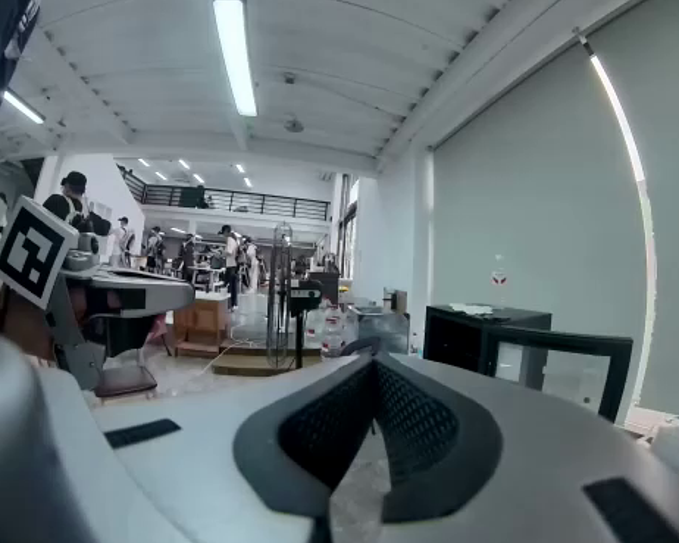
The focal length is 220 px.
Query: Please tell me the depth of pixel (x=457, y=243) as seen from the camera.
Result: Relative to the camera, pixel (x=457, y=243) sits at a depth of 1.794 metres.
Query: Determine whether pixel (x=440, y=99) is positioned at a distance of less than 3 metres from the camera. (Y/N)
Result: Y.
